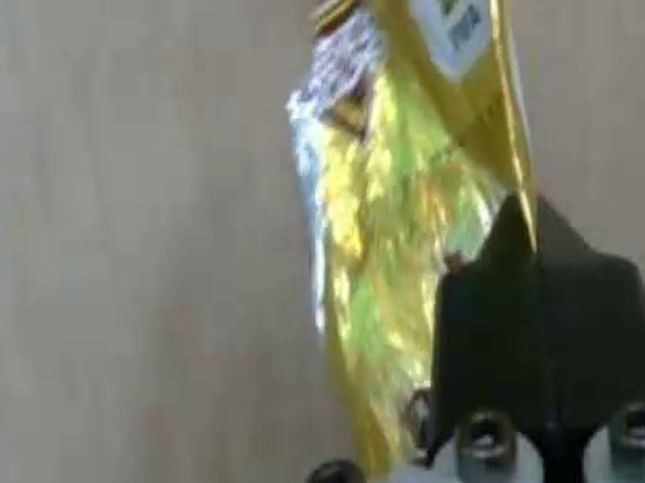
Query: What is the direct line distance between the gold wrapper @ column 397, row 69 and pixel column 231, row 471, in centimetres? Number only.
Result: 6.9
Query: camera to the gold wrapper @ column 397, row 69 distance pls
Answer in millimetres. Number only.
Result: 154
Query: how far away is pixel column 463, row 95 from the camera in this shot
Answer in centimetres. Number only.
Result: 14.3
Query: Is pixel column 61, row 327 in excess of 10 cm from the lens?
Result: yes
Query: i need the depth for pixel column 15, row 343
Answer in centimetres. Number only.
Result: 18.2
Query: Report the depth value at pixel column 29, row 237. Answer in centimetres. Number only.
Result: 18.9
